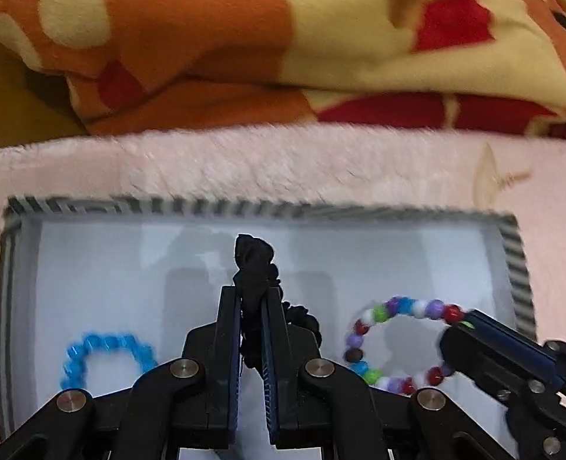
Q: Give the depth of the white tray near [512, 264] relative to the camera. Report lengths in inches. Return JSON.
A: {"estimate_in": 9.4}
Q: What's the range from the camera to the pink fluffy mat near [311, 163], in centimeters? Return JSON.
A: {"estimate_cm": 20.1}
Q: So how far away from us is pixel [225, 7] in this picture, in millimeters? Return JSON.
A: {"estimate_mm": 124}
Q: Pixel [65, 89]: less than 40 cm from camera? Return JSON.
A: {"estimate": true}
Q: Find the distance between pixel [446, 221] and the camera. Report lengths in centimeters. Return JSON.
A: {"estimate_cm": 23.3}
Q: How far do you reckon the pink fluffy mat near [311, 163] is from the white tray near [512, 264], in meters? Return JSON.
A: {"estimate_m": 0.179}
